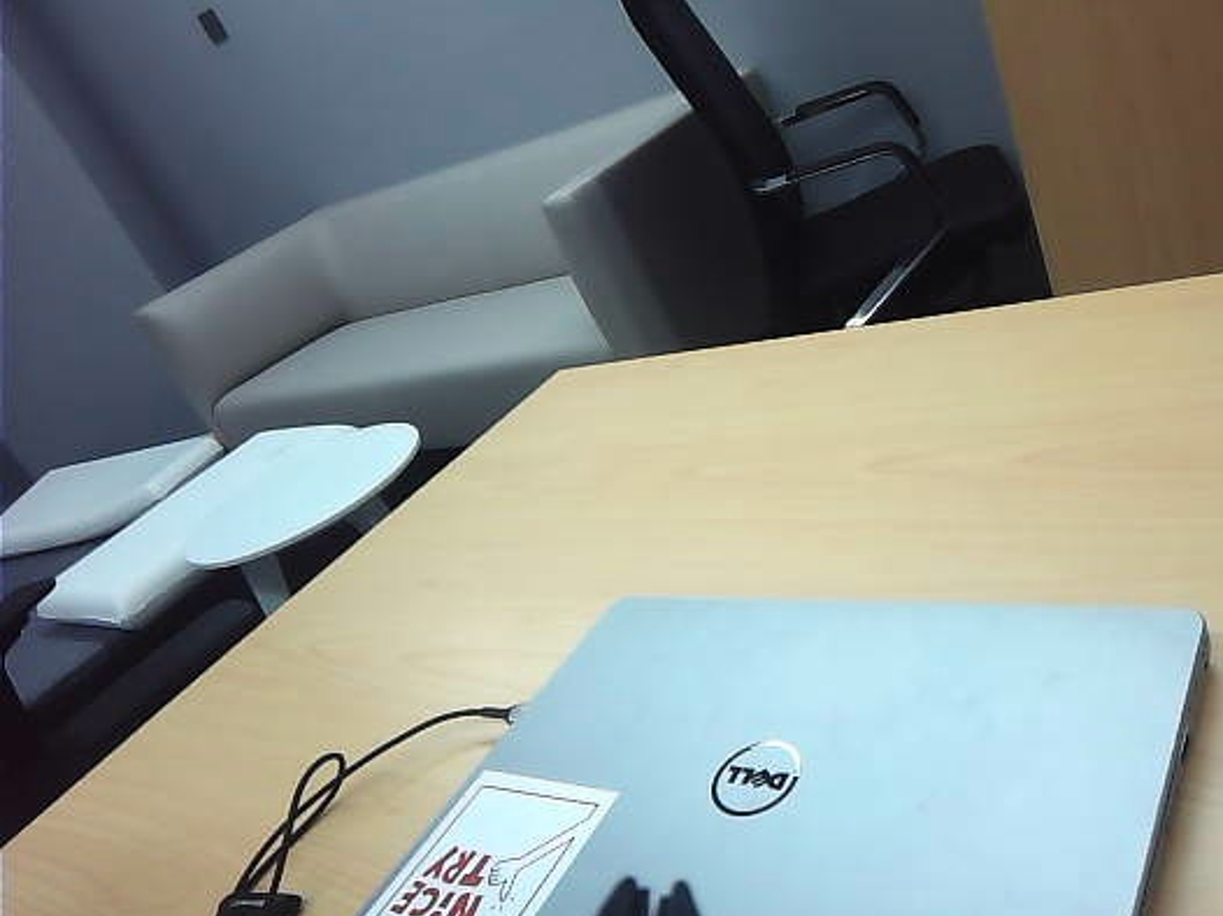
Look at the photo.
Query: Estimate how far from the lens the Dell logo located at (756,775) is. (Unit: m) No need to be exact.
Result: Approximately 0.45 meters.
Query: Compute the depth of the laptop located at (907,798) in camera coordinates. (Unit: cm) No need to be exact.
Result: That's 41 centimeters.
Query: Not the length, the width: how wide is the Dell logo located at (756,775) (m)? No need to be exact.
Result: The Dell logo located at (756,775): about 0.04 meters.
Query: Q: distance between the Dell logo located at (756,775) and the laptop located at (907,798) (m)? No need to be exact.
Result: Straight line: 0.07 meters.
